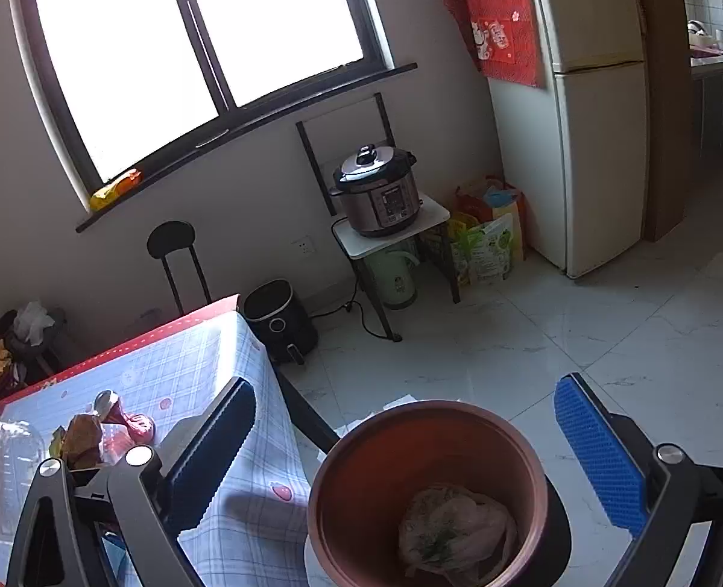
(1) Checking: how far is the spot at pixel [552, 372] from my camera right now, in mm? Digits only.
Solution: 1115
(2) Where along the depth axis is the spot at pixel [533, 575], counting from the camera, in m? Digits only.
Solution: 0.398
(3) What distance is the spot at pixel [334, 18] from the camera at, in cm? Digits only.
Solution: 126.5
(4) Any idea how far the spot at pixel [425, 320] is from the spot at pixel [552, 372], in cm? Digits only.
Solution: 56.8
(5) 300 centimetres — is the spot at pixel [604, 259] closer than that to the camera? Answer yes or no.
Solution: yes
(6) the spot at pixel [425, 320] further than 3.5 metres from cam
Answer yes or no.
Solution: no
